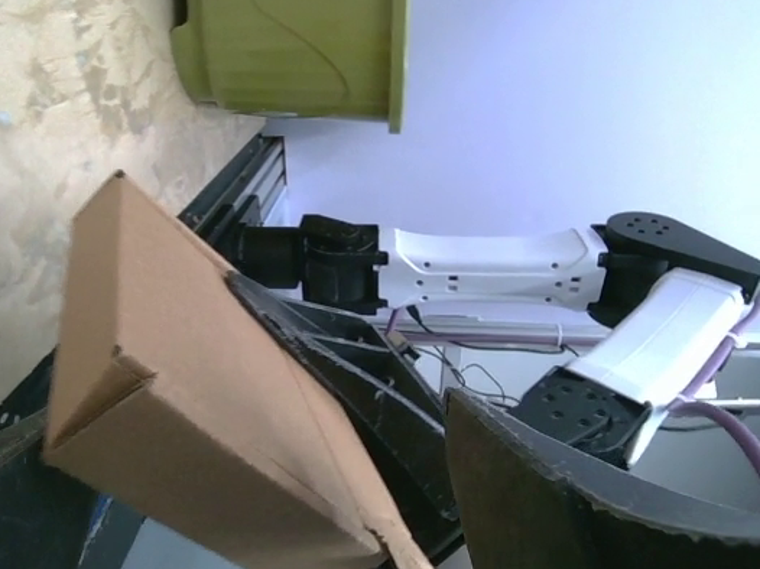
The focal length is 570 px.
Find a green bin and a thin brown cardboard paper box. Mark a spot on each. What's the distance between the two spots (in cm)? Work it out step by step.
Green bin: pixel (292, 32), depth ≈ 38.1 cm
Thin brown cardboard paper box: pixel (187, 418), depth ≈ 10.3 cm
Offset across the image ≈ 20.4 cm
Depth offset = 38.1 - 10.3 = 27.8 cm
Distance = √(offset across the image² + depth offset²) = √(20.4² + 27.8²) = 34.5 cm
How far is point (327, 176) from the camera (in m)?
0.832
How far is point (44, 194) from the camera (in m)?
0.265
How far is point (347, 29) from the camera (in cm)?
37.2
